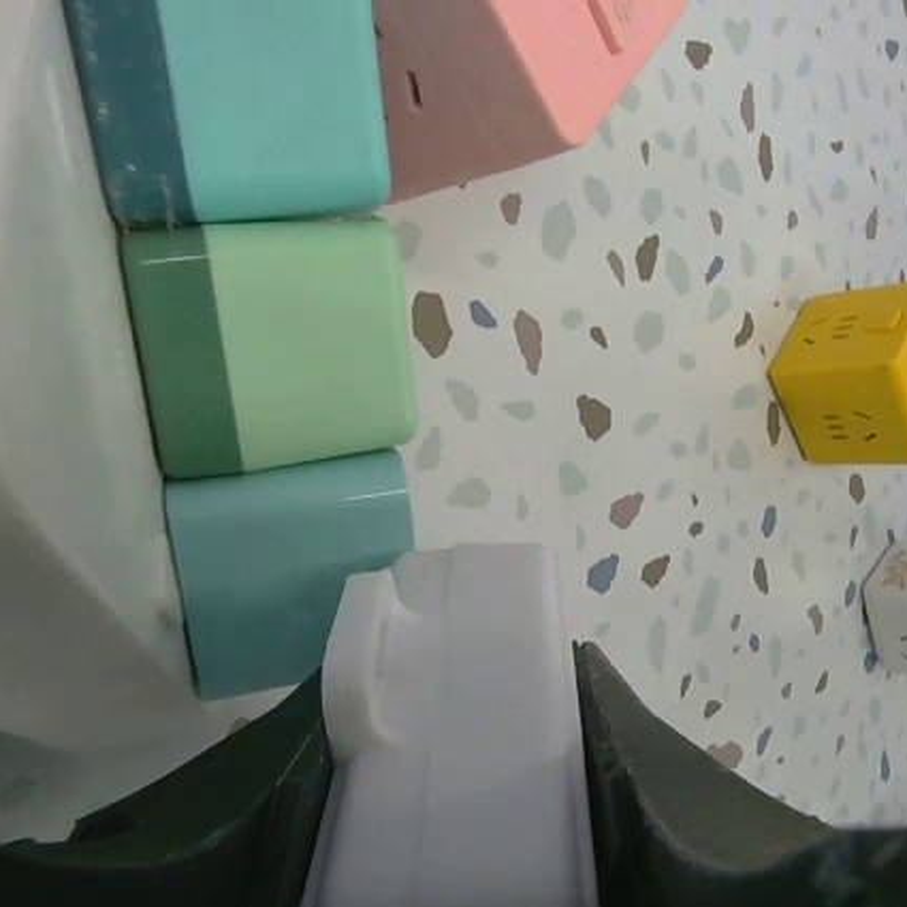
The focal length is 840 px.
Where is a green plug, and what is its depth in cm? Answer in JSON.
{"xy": [276, 353], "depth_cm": 13.6}
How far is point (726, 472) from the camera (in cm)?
36.1
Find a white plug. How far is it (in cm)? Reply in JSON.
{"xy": [455, 835], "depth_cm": 8.4}
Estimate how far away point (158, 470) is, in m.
0.140
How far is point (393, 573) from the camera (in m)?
0.126
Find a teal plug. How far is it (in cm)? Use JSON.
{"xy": [284, 587], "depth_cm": 14.5}
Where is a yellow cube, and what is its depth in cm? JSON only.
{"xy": [865, 374], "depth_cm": 35.2}
